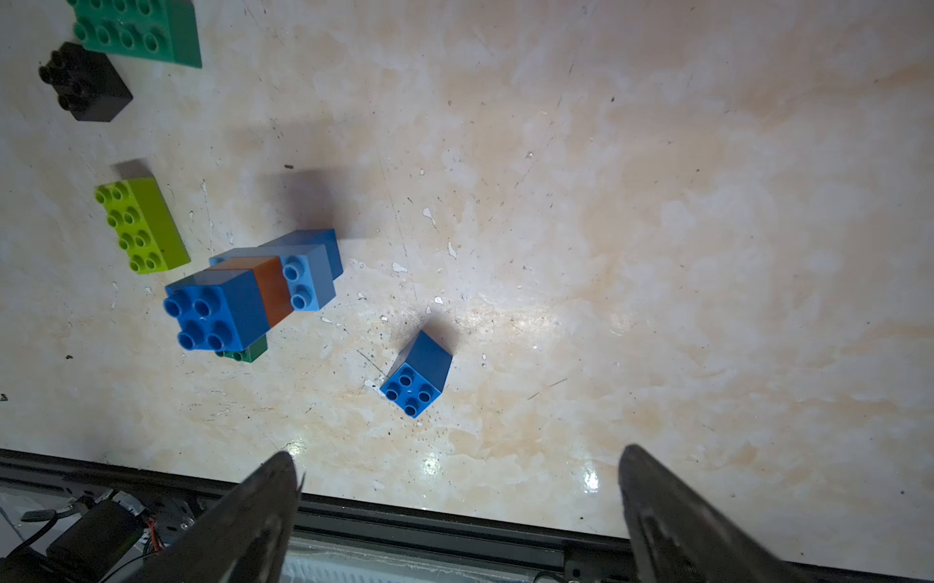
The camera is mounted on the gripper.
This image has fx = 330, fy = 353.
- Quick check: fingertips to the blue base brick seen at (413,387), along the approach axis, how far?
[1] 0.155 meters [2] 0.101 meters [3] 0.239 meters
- 2
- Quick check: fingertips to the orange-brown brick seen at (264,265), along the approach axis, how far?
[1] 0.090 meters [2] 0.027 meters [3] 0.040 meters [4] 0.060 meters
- 1
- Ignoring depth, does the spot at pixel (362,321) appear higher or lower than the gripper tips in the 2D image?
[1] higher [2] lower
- 1
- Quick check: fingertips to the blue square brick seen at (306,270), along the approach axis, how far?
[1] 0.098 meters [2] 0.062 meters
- 1
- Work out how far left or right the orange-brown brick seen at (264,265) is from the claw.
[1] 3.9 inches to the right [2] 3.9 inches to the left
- 2
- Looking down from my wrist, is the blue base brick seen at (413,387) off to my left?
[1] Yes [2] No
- 1
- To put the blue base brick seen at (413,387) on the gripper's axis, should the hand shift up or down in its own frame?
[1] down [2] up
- 1
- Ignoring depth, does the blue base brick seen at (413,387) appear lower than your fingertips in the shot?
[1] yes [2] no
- 2
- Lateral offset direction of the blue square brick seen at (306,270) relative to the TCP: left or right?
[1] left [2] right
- 1
